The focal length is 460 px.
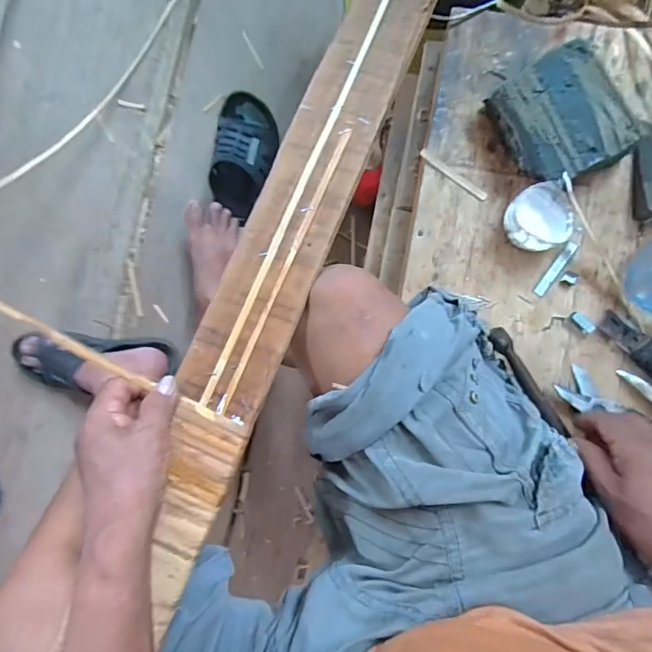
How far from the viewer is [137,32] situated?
0.841 metres

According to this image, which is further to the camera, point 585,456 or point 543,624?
point 585,456

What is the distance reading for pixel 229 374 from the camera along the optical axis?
1.219 ft

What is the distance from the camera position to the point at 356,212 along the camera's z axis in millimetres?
799

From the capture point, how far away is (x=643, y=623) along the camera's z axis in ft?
0.990

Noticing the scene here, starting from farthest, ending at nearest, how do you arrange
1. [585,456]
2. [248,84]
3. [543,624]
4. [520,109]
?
[248,84], [520,109], [585,456], [543,624]

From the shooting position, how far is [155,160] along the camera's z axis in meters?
0.807

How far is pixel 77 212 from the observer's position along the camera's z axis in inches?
31.84

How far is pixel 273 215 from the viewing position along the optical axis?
0.392m

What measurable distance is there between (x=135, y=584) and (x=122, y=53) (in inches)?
35.44

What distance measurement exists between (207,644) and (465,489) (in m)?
0.254

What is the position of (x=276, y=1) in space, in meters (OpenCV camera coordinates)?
(-0.088, -0.576, 0.809)

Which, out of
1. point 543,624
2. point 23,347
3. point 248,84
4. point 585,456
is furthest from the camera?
point 248,84

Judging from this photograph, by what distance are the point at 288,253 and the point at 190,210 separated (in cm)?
39.6

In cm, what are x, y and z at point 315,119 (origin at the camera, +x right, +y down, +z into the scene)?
(-0.9, -18.5, 40.8)

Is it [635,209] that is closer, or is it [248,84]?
[635,209]

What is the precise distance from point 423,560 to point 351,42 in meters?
0.440

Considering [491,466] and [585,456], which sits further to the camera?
[585,456]

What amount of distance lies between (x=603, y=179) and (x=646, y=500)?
304 mm

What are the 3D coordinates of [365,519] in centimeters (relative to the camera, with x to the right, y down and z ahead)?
(3.3, 15.8, 37.1)

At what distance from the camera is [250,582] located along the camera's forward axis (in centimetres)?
75.9

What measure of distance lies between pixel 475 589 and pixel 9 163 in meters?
0.947

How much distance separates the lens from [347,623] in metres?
0.338
